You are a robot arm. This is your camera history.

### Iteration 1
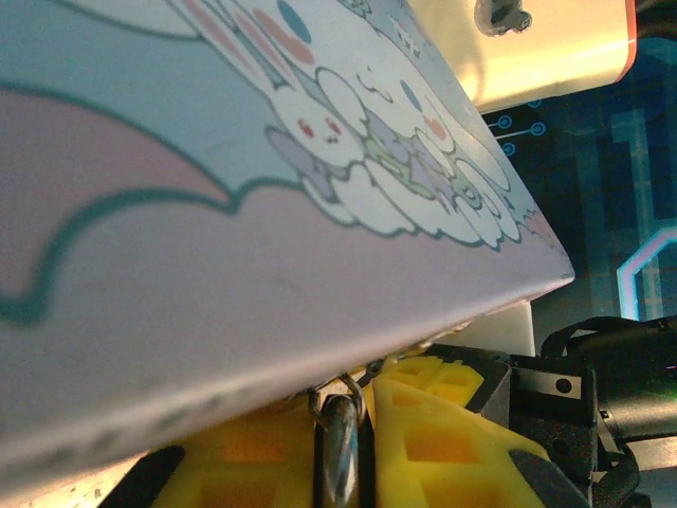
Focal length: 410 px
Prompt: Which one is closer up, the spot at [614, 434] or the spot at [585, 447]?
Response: spot at [585, 447]

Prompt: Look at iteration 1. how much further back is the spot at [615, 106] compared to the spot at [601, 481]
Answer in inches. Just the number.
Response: 11.0

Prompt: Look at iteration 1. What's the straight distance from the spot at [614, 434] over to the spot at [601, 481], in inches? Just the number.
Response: 1.1


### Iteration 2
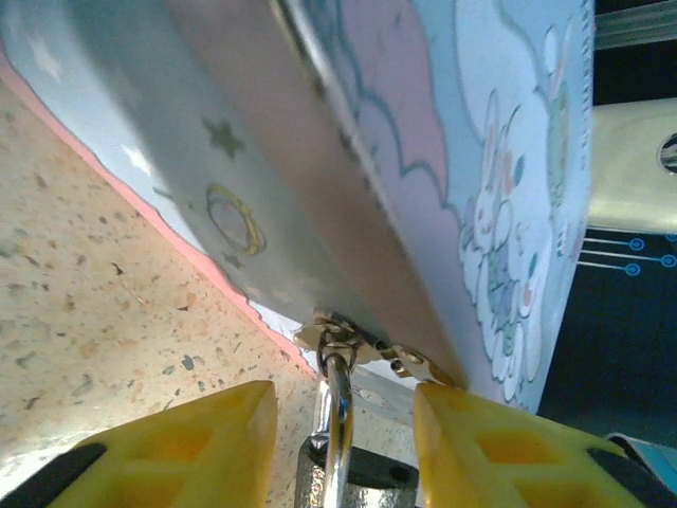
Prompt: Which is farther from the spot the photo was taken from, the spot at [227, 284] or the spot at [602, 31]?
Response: spot at [602, 31]

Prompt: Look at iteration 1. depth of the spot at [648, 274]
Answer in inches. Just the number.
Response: 19.8

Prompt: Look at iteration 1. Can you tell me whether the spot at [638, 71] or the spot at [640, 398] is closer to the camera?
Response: spot at [640, 398]


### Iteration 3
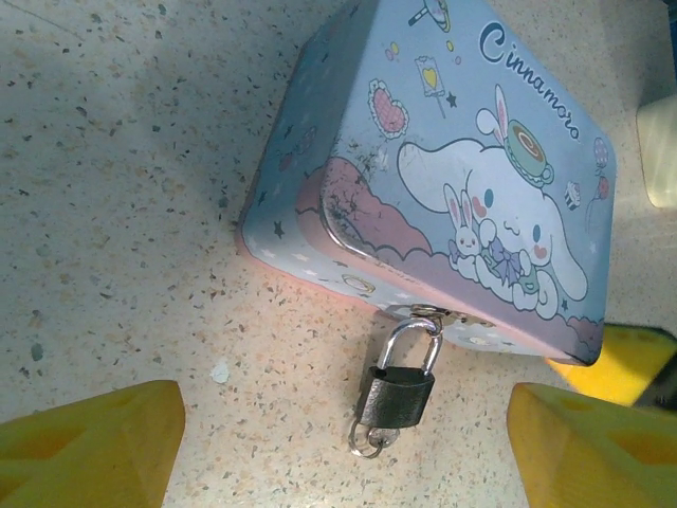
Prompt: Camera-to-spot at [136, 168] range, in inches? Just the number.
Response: 6.2

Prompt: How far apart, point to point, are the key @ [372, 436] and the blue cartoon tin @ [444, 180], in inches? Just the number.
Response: 5.3

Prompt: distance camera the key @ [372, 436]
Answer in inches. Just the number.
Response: 8.1

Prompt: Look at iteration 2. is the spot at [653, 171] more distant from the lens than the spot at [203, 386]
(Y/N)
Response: Y


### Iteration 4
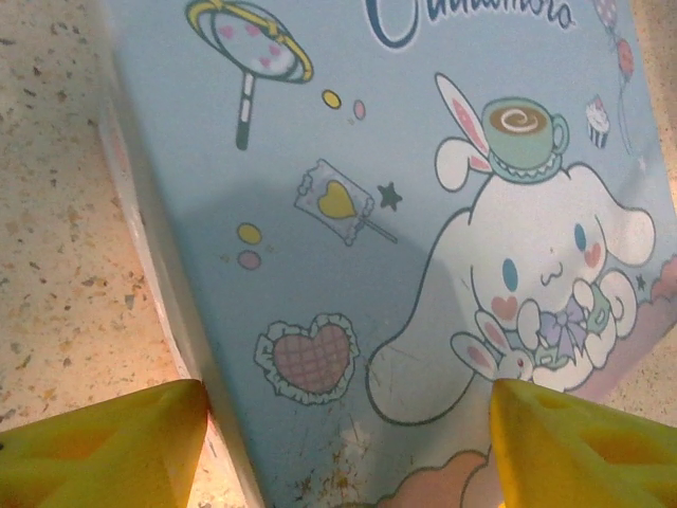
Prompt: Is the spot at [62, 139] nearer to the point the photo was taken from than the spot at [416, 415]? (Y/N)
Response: N


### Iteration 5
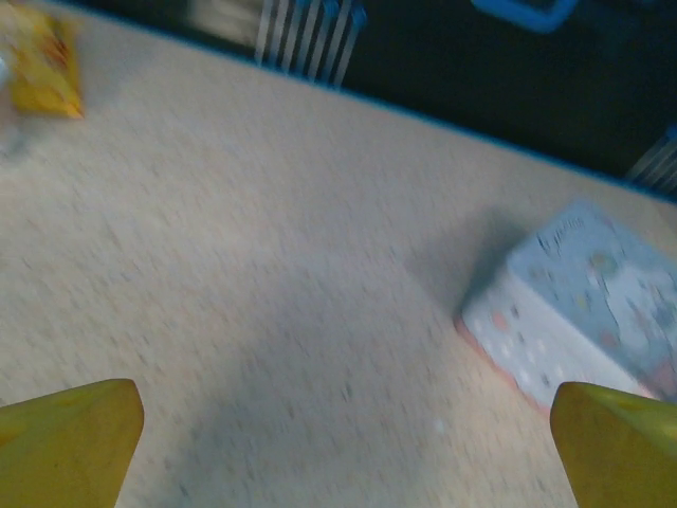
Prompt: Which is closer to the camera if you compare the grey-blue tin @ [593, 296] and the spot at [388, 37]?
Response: grey-blue tin @ [593, 296]

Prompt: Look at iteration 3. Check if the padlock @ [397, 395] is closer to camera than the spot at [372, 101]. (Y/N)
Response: N

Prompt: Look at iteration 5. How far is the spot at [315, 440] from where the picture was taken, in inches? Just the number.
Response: 9.3

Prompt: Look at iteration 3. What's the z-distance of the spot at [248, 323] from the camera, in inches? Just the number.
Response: 7.0

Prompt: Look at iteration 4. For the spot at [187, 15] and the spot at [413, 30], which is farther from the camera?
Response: spot at [413, 30]

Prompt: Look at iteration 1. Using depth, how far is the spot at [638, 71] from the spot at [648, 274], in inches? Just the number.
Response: 9.6

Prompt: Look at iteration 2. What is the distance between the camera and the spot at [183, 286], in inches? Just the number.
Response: 4.4

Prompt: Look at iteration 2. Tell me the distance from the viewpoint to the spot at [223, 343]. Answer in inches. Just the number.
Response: 4.9

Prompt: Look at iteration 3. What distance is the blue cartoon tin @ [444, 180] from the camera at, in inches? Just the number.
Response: 5.8

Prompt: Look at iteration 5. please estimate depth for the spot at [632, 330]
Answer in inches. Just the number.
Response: 10.8

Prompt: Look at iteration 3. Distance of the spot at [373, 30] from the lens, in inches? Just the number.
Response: 5.4

